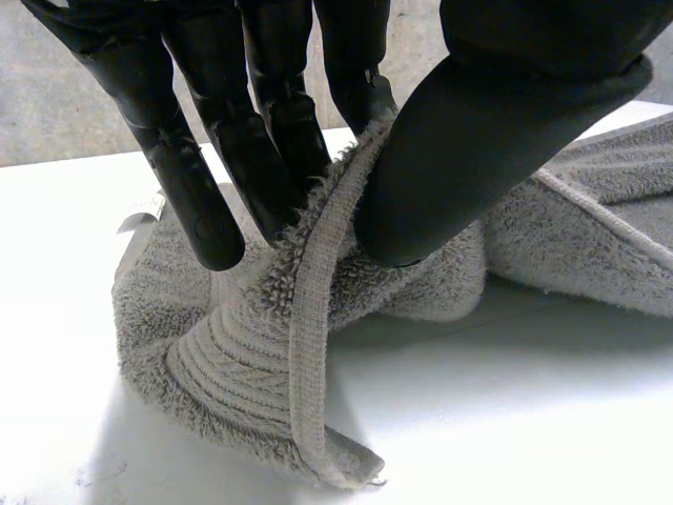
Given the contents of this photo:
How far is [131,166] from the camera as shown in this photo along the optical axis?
55.5cm

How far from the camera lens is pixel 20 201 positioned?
1.488ft

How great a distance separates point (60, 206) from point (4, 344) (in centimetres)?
24.1

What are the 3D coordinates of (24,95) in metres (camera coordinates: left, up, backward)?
(0.426, 0.219, -0.557)

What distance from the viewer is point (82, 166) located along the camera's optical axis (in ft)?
1.875

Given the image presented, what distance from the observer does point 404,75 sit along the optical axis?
0.703 meters

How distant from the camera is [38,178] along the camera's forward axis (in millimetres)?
529

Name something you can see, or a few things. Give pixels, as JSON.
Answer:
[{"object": "towel", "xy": [315, 316]}]

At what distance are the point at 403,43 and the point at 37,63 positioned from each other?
534 mm

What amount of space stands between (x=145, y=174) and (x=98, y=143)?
0.154 metres

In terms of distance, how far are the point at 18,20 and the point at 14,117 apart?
4.84 inches

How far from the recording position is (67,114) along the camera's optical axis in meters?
0.581

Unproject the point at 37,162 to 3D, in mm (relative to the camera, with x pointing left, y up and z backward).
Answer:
(437, 136, -596)

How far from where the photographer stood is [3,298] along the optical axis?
0.915 ft

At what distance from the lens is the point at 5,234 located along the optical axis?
374mm
